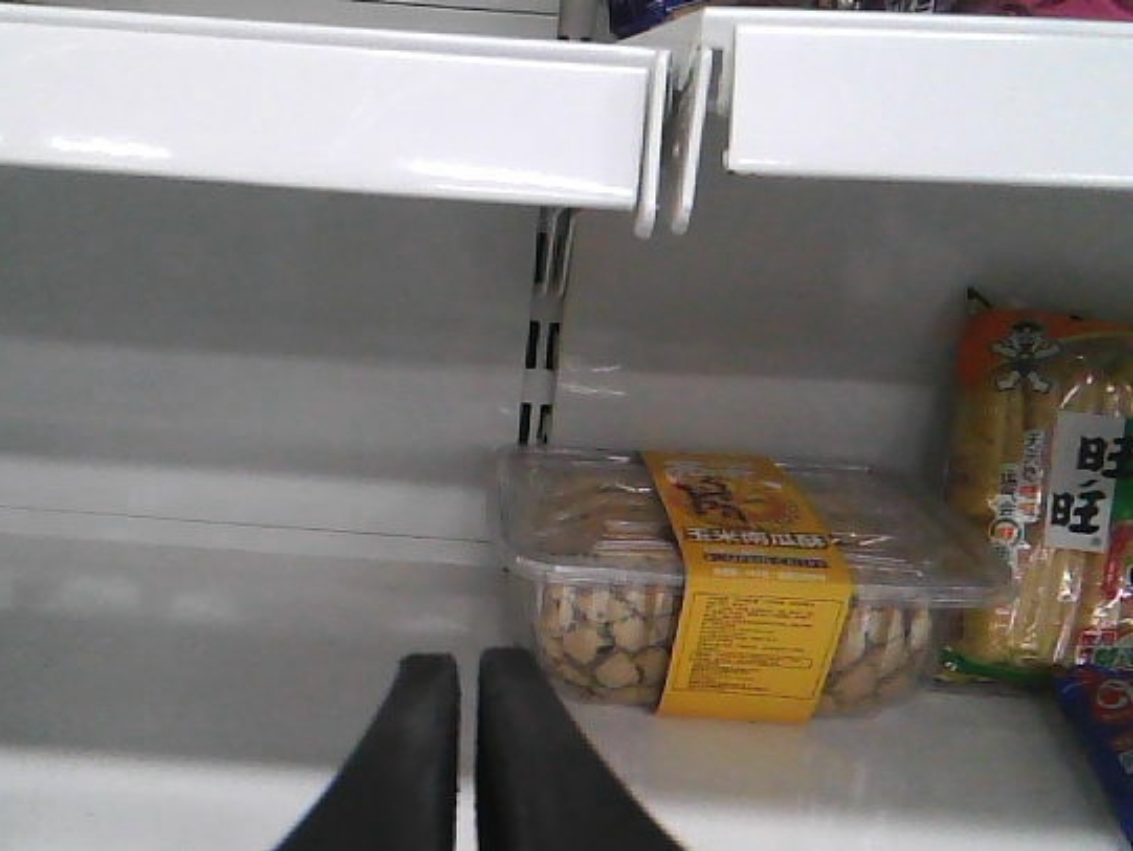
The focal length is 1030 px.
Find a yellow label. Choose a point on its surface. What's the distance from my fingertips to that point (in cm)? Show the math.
Where the fingertips would meet: pixel (462, 727), depth ~ 12.0 cm
Yellow label: pixel (736, 577), depth ~ 45.4 cm
Ahead = object depth - fingertip depth = 45.4 - 12.0 = 33.4 cm
Right of the fingertips ~ 12.0 cm
Down from the fingertips ~ 1.7 cm
Total distance = sqrt(ahead**2 + right**2 + down**2) = sqrt(33.4**2 + 12.0**2 + 1.7**2) = 35.5 cm
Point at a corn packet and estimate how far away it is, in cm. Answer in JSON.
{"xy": [1050, 493], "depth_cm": 53.5}
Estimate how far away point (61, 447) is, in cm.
61.5
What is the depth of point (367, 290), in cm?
57.7
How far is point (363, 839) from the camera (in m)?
0.078
